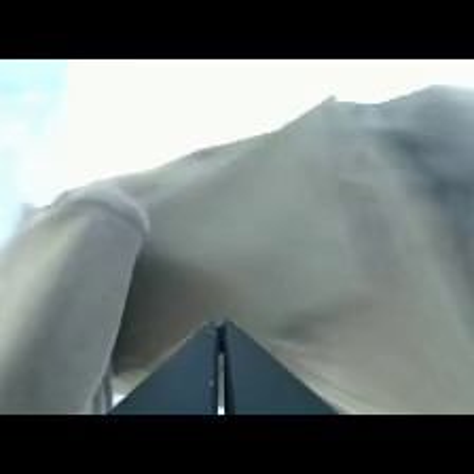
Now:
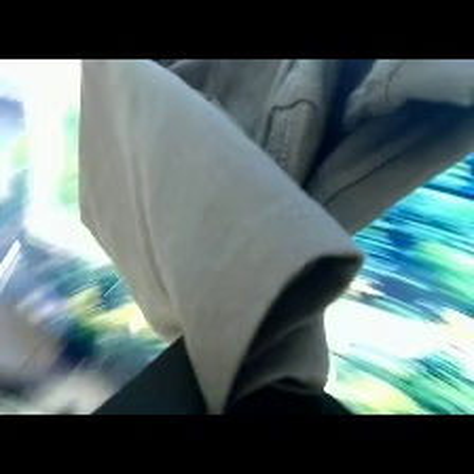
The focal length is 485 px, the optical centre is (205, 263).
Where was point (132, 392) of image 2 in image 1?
on the gripper
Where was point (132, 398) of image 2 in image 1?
on the gripper
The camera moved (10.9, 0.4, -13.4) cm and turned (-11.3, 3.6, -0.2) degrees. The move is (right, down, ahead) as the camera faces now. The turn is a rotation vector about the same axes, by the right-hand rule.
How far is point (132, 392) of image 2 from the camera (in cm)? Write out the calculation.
Same point in image 1: it moves with the camera, so can't triangulate
Depth ≈ 13.0 cm
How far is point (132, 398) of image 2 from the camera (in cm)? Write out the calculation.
Same point in image 1: it moves with the camera, so can't triangulate
Depth ≈ 12.8 cm
